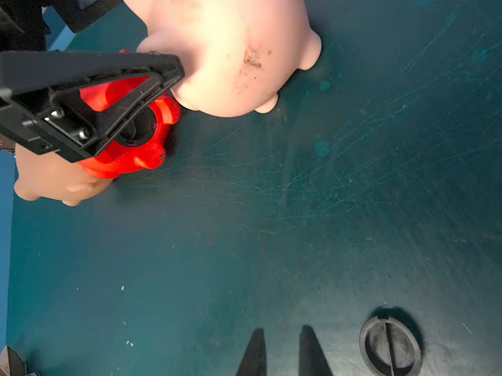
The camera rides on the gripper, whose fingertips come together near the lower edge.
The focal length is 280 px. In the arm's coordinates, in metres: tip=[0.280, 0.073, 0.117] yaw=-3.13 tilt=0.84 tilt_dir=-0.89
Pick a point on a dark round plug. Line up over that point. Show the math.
Dark round plug: pixel (390, 350)
Where the gripper would land: (372, 299)
Error right in the picture ≈ 0.010 m
Error up in the picture ≈ -0.026 m
Picture right, in the arm's axes = (cos(yaw), sin(yaw)) = (cos(-3.13), sin(-3.13)) = (-1.000, -0.012)
Picture up, in the arm's axes = (-sin(yaw), cos(yaw)) = (0.012, -1.000)
Move = error right × picture right + error up × picture up = 0.010 × (-1.000, -0.012) + (-0.026) × (0.012, -1.000) = (-0.010, 0.026) m
Goal = tip + move = (0.280, 0.073) + (-0.010, 0.026) = (0.270, 0.099) m
Distance to move = √((-0.010)² + 0.026²) = 0.028 m
Already lined up (within 0.02 m)? 0.028 ≥ 0.02, so no
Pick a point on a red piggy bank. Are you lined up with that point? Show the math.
Red piggy bank: pixel (134, 155)
Where the gripper would land: (372, 299)
Error right in the picture ≈ -0.233 m
Error up in the picture ≈ 0.118 m
Picture right, in the arm's axes = (cos(yaw), sin(yaw)) = (cos(-3.13), sin(-3.13)) = (-1.000, -0.012)
Picture up, in the arm's axes = (-sin(yaw), cos(yaw)) = (0.012, -1.000)
Move = error right × picture right + error up × picture up = -0.233 × (-1.000, -0.012) + 0.118 × (0.012, -1.000) = (0.234, -0.115) m
Goal = tip + move = (0.280, 0.073) + (0.234, -0.115) = (0.514, -0.042) m
Distance to move = √(0.234² + (-0.115)²) = 0.261 m
Lined up (within 0.02 m)? 0.261 ≥ 0.02, so no
